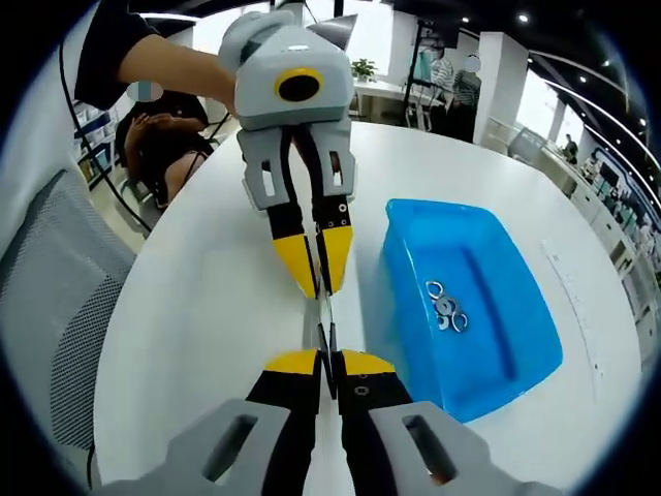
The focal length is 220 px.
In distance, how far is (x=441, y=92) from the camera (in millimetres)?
1385

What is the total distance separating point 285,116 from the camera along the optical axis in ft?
0.388

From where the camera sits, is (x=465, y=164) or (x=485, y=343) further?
(x=465, y=164)

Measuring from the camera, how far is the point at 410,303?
0.446ft

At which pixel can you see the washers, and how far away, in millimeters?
[446,306], 157 millimeters

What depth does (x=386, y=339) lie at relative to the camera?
146mm

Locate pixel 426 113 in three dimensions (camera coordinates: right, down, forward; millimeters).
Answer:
(930, -1375, 1692)

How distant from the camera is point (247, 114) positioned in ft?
0.351

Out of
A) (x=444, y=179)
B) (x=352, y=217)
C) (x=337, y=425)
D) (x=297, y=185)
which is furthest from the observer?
(x=444, y=179)

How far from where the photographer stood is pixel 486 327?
14.7 cm

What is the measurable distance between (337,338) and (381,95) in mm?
2067

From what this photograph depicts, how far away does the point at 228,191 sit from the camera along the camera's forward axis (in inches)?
10.26

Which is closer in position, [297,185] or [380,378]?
[380,378]

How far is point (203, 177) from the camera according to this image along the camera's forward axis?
0.951ft

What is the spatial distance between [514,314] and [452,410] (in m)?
0.097

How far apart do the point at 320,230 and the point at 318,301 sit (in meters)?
0.056

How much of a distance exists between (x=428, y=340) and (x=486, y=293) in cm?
11.4

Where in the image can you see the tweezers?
(322, 323)

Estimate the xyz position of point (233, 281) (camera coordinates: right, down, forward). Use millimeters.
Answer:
(-83, 25, 171)
